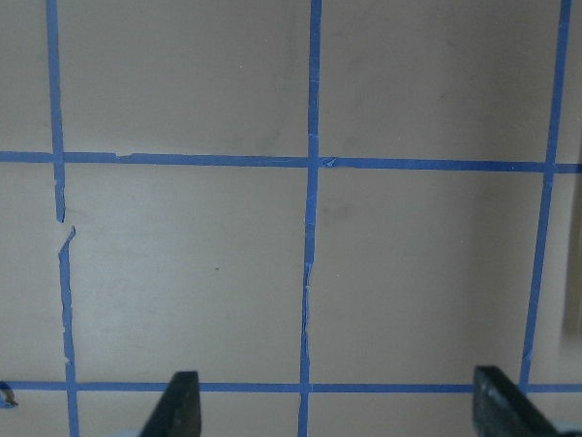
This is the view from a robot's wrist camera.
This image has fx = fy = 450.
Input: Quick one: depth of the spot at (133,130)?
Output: Approximately 435 mm.
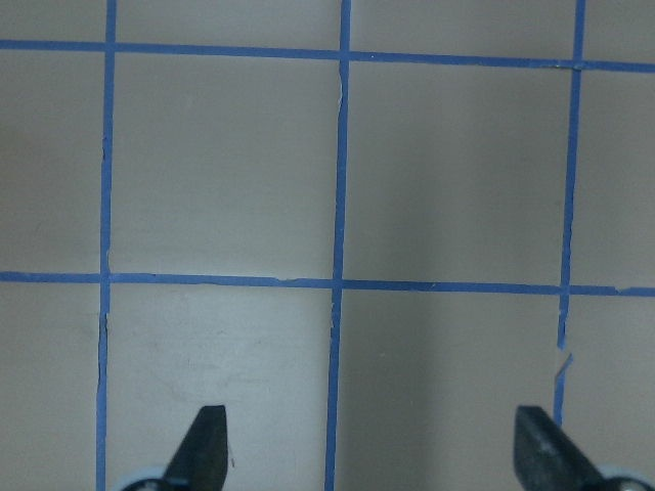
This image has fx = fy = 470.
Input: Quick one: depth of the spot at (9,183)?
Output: Approximately 483 mm.
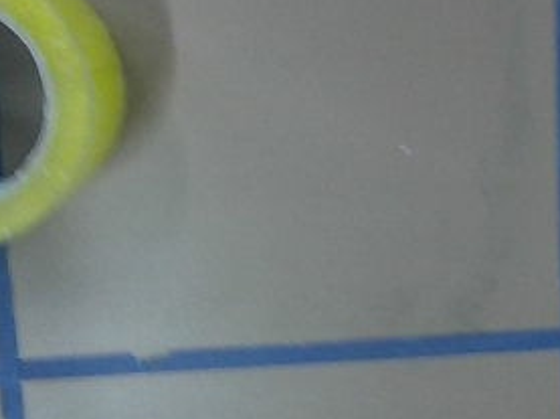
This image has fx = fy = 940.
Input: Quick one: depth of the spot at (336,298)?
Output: Approximately 411 mm.
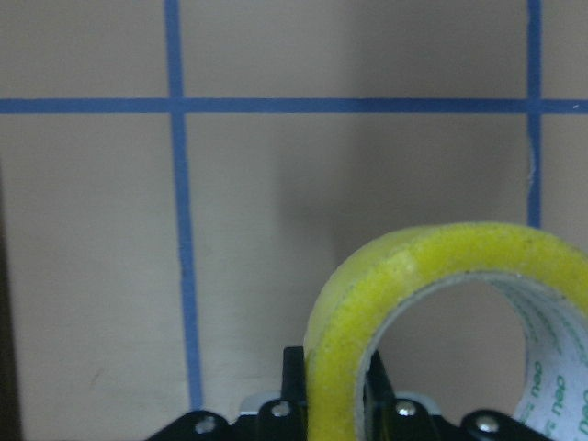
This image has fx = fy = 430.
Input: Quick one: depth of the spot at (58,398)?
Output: Approximately 297 mm.
